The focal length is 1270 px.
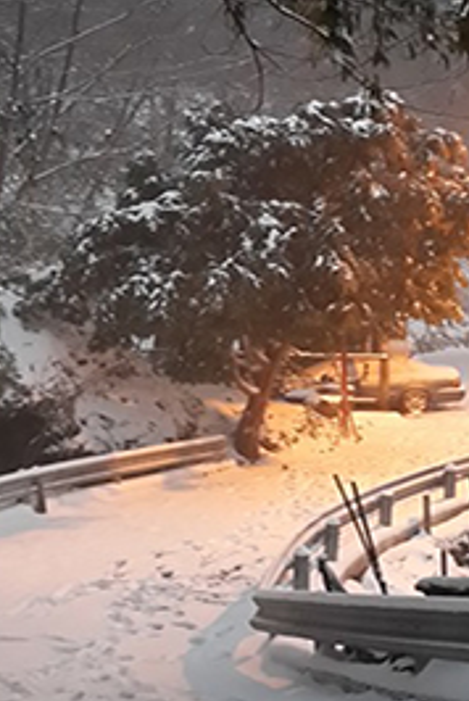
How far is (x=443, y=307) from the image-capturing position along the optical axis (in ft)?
92.1

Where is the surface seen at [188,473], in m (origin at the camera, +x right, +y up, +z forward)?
(-0.91, -2.42, 24.99)

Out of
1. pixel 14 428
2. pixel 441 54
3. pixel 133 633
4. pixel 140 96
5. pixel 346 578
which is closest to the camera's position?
pixel 441 54

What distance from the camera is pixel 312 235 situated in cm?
2617

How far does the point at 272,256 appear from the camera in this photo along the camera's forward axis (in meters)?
25.7

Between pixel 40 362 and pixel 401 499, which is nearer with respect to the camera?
pixel 401 499

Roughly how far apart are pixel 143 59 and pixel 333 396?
17.2m

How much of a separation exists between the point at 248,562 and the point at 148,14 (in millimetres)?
27743

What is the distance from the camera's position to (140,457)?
77.6 ft

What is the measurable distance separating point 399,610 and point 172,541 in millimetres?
10112

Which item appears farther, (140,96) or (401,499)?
(140,96)

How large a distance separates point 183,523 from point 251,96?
27.8 meters

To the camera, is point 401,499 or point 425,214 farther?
point 425,214

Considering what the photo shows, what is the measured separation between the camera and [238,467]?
86.1 ft

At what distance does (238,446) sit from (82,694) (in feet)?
60.3

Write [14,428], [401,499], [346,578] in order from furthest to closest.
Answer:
[14,428], [401,499], [346,578]

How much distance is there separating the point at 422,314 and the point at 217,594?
1451cm

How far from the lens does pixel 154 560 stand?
16.5m

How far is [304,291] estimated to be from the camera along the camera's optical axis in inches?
1017

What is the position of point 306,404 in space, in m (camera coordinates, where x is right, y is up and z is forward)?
(1.86, -1.39, 32.46)

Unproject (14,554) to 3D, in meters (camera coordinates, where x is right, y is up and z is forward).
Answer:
(-2.86, -2.66, 16.51)

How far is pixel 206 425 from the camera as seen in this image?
2942 centimetres

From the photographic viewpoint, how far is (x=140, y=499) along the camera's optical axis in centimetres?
2180
